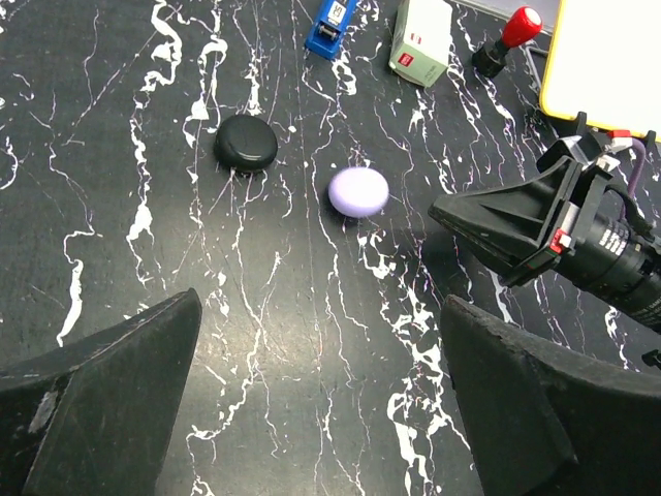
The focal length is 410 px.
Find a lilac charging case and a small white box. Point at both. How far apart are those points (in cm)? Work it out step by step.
Lilac charging case: pixel (358, 193), depth: about 32.8 cm
Small white box: pixel (420, 41), depth: about 41.5 cm
Gap across the image: about 18.4 cm
Depth gap = 41.5 - 32.8 = 8.7 cm
Straight-line distance = sqrt(gap across the image^2 + depth gap^2) = sqrt(18.4^2 + 8.7^2) = 20.4 cm
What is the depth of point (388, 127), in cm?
40.8
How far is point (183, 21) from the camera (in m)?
0.356
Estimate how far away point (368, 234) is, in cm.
35.3
